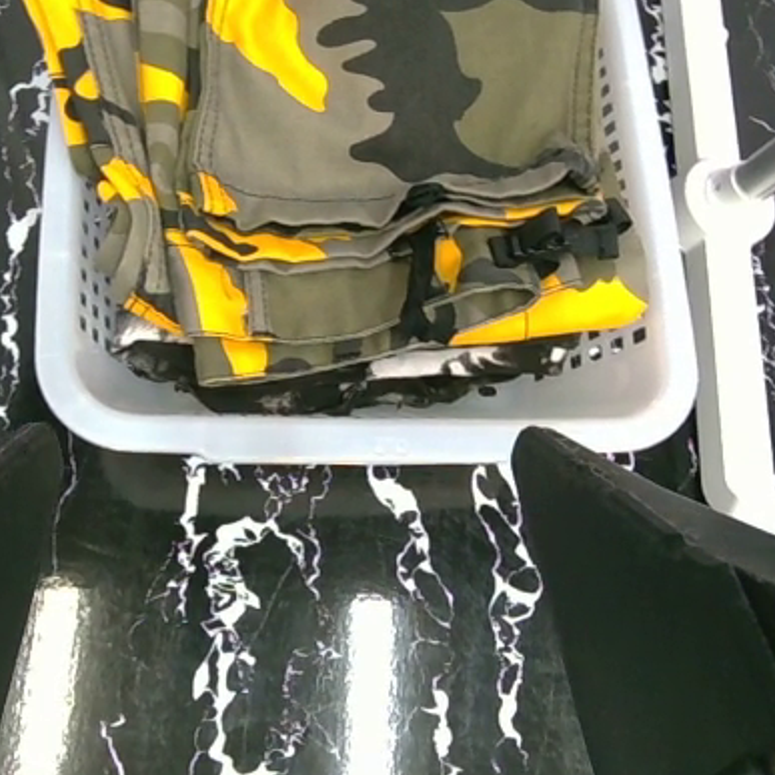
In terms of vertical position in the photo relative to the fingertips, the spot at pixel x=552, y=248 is further up.
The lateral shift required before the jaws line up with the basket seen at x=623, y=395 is 0.138 m to the right.
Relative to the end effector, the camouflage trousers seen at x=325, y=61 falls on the right.
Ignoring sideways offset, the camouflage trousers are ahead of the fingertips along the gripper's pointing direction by 0.242 m.
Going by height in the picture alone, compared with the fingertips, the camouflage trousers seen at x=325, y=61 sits higher.
